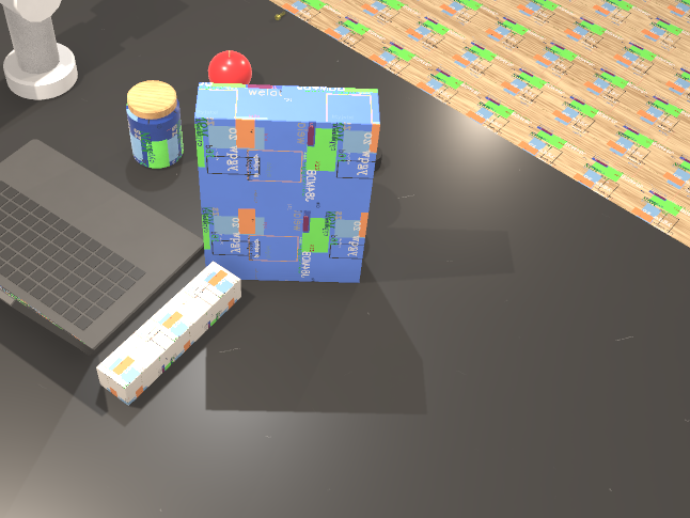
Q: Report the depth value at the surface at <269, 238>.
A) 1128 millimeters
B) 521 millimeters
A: A) 1128 millimeters
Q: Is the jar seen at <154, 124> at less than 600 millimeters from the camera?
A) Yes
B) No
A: B) No
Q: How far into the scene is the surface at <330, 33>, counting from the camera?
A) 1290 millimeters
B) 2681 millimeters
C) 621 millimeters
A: B) 2681 millimeters
